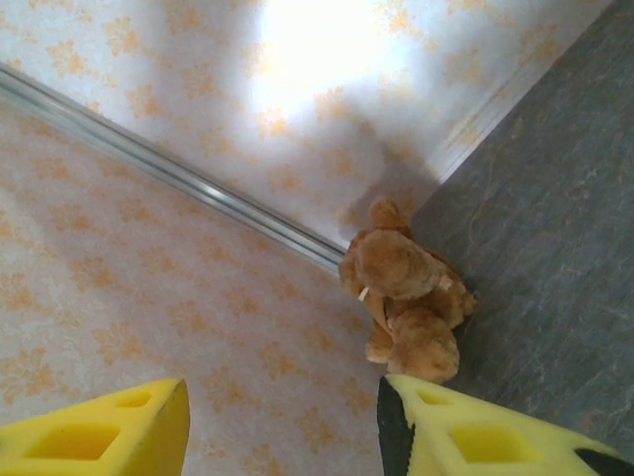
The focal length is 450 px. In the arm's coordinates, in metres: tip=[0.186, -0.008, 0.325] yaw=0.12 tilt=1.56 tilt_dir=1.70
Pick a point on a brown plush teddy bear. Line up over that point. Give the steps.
Brown plush teddy bear: pixel (414, 294)
Where the gripper would land: right of the image
Error right in the image ≈ -0.094 m
Error up in the image ≈ 0.318 m
Image right, in the arm's axes = (cos(yaw), sin(yaw)) = (cos(0.12), sin(0.12)) = (0.993, 0.120)
Image up, in the arm's axes = (-sin(yaw), cos(yaw)) = (-0.120, 0.993)
Move = error right * image right + error up * image up = -0.094 * (0.993, 0.120) + 0.318 * (-0.120, 0.993) = (-0.132, 0.304) m
New position = tip + move = (0.186, -0.008) + (-0.132, 0.304) = (0.054, 0.296) m
Length of the move = sqrt((-0.132)^2 + 0.304^2) = 0.331 m
Lined up already (within 0.02 m)? 0.331 >= 0.02, so no
